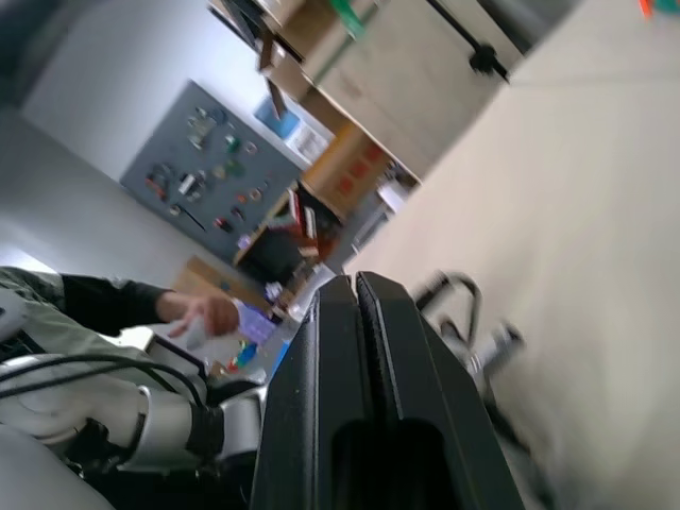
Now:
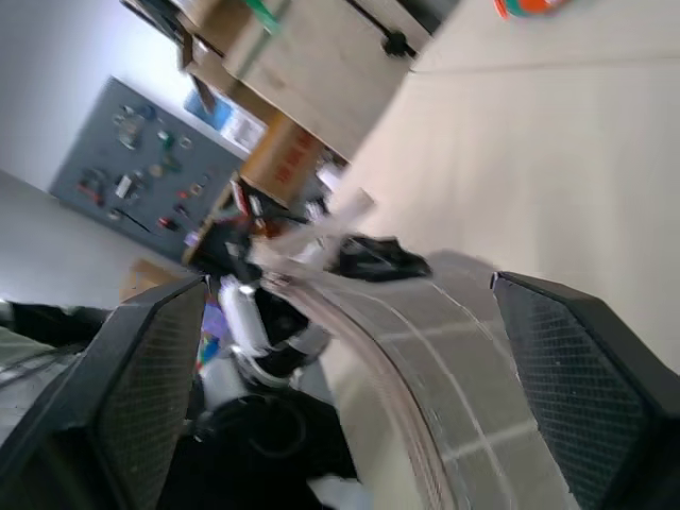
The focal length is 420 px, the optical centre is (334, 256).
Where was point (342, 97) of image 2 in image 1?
[419, 110]
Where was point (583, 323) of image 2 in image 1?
on the gripper
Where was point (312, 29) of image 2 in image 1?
[397, 37]
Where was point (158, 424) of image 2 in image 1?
on the gripper
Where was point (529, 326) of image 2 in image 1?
on the gripper
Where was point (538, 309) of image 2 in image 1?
on the gripper
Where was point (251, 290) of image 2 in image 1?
hidden
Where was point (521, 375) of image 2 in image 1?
on the gripper
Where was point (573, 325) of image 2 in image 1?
on the gripper
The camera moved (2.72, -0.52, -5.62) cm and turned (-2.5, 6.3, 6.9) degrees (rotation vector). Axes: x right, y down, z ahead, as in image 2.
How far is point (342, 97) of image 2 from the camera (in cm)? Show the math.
Match in image 1: (419, 110)
Lens distortion: small
Corrected for the turn = (419, 110) rotated by (2.5, -6.3, -6.9) degrees = (354, 85)
Shift in x = 354 - 342 = 12 px
Pixels from centre = 354 - 334 = 20 px
Depth = (focal length * move right - pixels from centre * move ahead) / shift = (420 * 2.72 - 20 * (-5.62)) / 12 = (1142.4 - (-112.4)) / 12 = 1254.8 / 12 = 104.6 cm
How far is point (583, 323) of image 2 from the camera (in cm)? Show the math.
Match in image 1: it moves with the camera, so can't triangulate
Depth by eye: about 7.0 cm
